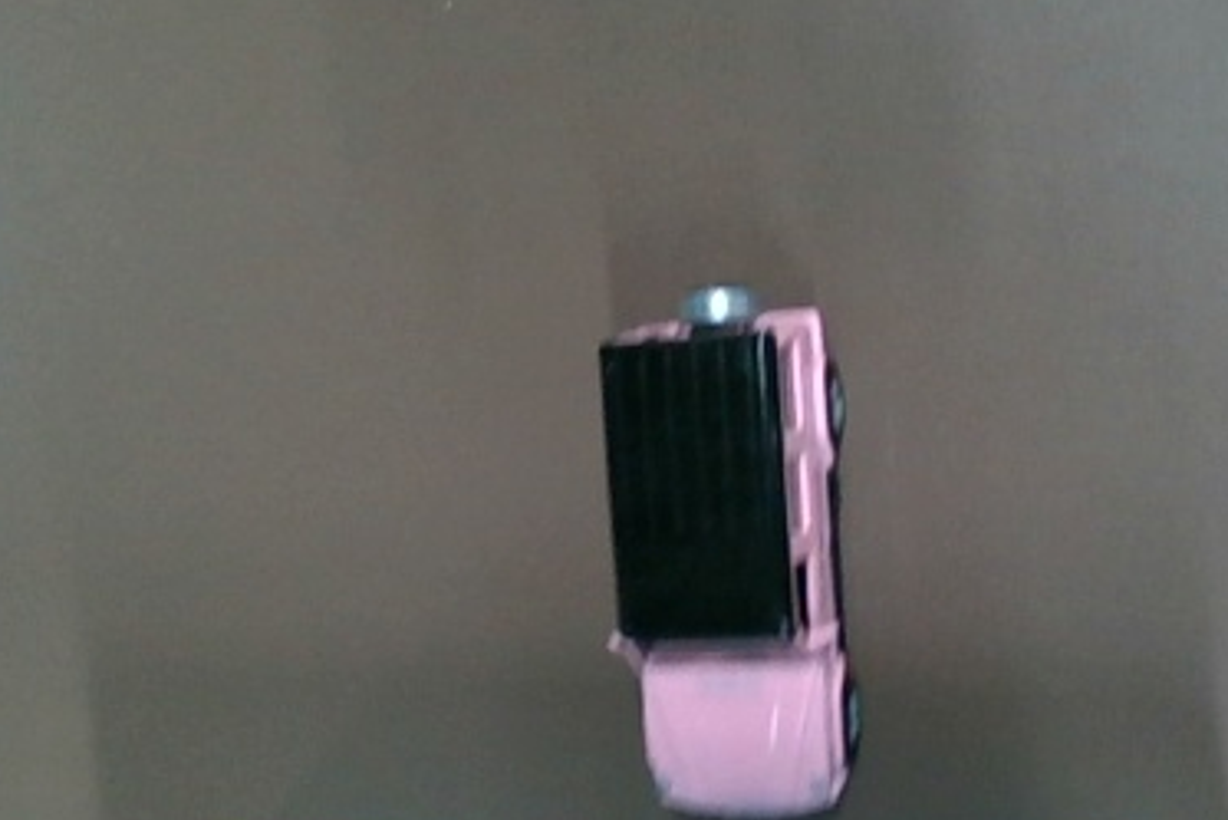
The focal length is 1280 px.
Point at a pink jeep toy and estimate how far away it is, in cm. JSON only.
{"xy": [722, 400], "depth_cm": 28.5}
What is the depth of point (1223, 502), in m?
0.303
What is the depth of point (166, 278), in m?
0.377
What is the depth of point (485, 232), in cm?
34.8
